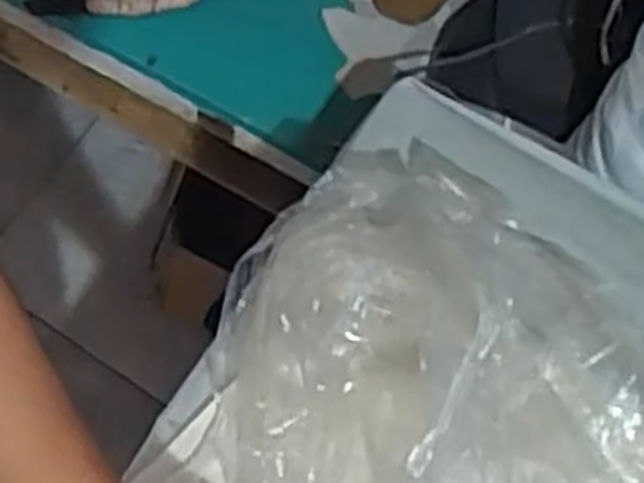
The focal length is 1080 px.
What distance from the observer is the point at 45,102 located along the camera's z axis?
147.6cm

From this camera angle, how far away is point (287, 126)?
82.2cm

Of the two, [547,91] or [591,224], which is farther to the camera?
[547,91]

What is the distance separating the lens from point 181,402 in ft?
1.904

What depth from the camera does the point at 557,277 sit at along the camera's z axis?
0.605 m

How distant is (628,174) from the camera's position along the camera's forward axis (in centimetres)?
71.5

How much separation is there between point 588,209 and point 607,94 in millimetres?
111

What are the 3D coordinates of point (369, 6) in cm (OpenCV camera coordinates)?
(3.7, -18.9, 88.0)

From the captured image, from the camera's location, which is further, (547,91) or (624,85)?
(547,91)

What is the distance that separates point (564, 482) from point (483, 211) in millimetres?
152

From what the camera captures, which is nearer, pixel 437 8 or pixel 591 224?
pixel 591 224

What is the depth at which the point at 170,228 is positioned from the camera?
1.292m

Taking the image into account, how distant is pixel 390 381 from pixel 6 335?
246 mm

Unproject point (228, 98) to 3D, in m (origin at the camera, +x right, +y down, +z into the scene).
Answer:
(-0.072, -0.110, 0.826)

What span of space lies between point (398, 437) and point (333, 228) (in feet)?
0.399

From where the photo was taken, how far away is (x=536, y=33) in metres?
0.810

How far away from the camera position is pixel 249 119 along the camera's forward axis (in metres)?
0.823

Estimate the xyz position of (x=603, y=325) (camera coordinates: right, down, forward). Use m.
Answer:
(0.145, 0.043, 0.592)

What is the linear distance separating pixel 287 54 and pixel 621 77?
0.837 feet

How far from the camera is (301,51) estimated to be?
2.793 ft

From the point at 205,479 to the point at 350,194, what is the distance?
168 mm
